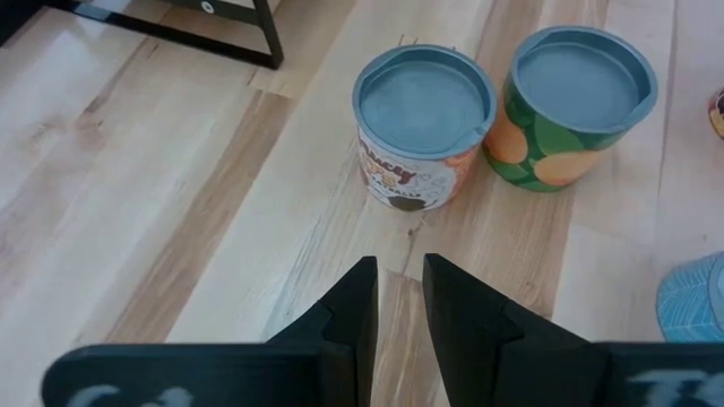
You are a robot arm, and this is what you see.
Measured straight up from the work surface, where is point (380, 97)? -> 5.1 cm.
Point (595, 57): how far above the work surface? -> 5.0 cm.
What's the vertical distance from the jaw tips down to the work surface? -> 8.1 cm.
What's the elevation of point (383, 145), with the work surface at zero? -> 5.7 cm.
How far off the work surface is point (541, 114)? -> 5.6 cm.
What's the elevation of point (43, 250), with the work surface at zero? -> 0.0 cm.
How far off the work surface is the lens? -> 19.0 cm.
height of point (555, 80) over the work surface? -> 5.0 cm.
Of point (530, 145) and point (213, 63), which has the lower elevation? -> Point (213, 63).
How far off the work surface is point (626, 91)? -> 5.0 cm.
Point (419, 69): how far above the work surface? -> 5.1 cm.
